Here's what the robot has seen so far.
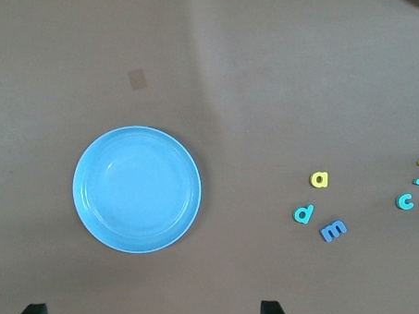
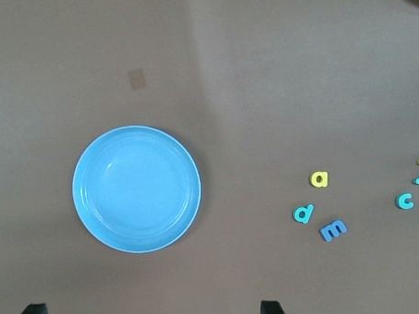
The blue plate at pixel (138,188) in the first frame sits 57.2 centimetres from the camera.
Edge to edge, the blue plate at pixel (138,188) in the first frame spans 20.0 centimetres.
